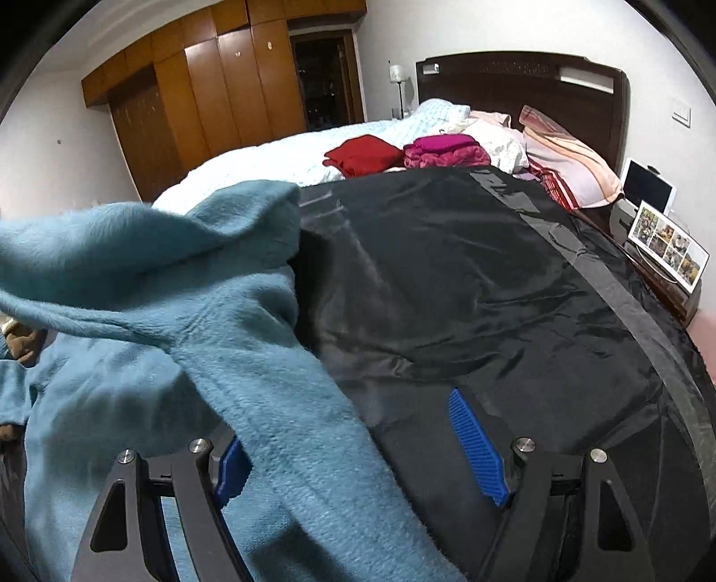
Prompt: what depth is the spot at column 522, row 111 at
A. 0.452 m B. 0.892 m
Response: B.

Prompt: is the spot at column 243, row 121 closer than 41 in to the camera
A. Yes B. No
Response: B.

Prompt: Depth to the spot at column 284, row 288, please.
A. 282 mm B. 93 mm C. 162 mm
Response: C.

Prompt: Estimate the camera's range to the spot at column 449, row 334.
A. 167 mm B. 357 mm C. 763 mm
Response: A.

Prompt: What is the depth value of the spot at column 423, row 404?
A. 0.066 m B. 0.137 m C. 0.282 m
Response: B.

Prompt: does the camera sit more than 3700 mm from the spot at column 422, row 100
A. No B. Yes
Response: A.

